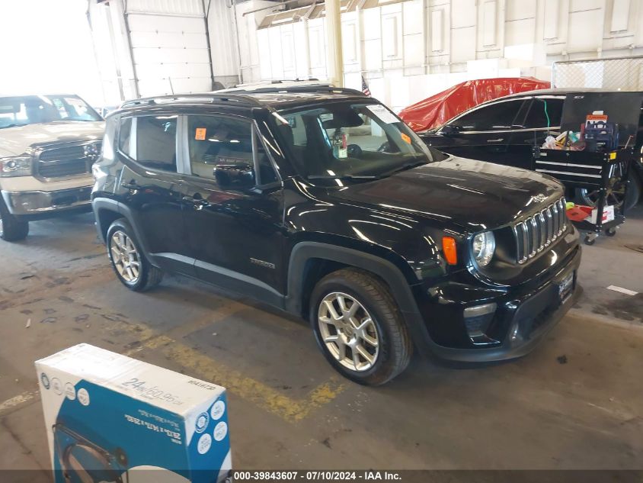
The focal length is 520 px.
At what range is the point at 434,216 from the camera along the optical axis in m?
2.76

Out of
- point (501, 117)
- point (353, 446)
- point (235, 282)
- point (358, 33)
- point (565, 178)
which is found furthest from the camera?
point (358, 33)

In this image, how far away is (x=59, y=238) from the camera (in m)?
7.10

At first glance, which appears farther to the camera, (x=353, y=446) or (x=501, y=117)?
(x=501, y=117)

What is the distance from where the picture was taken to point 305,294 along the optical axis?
11.0ft

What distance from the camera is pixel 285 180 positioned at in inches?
129

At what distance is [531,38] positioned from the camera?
12.1 m

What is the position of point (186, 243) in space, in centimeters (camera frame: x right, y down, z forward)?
(-105, 2, 406)

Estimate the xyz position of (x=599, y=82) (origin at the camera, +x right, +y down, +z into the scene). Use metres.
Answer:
(5.45, -3.12, 10.22)

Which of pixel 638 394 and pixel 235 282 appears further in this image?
pixel 235 282

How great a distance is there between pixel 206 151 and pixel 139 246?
1.35 metres

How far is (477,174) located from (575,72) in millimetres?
8375

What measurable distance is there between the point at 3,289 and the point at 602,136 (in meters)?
6.25

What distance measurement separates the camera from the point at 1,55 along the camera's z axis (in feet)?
46.8

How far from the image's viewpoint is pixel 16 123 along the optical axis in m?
7.34

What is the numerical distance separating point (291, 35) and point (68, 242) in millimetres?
12369

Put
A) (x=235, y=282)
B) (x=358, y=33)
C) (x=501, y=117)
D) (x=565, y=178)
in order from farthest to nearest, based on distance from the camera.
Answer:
(x=358, y=33) → (x=501, y=117) → (x=565, y=178) → (x=235, y=282)

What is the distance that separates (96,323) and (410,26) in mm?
12356

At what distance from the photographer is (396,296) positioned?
281cm

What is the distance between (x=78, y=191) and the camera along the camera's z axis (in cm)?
680

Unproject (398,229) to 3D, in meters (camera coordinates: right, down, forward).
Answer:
(0.41, -0.06, 2.77)

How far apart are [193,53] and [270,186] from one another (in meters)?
16.8

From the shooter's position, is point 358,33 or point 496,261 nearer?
point 496,261
